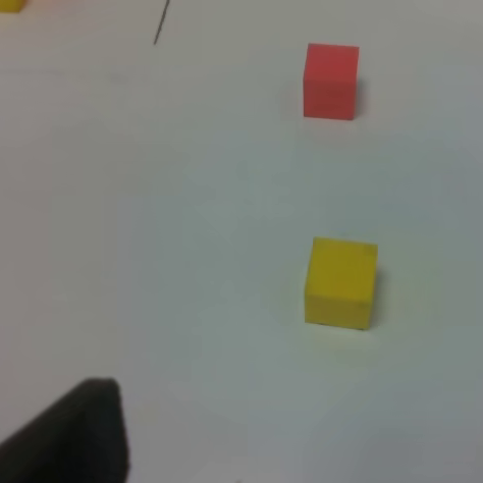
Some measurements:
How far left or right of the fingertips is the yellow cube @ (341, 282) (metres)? Right by 0.015 metres.
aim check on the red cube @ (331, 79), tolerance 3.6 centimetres Yes.
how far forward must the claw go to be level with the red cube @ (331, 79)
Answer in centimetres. 38.0 centimetres.
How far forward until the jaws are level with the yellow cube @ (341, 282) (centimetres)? 22.7 centimetres.
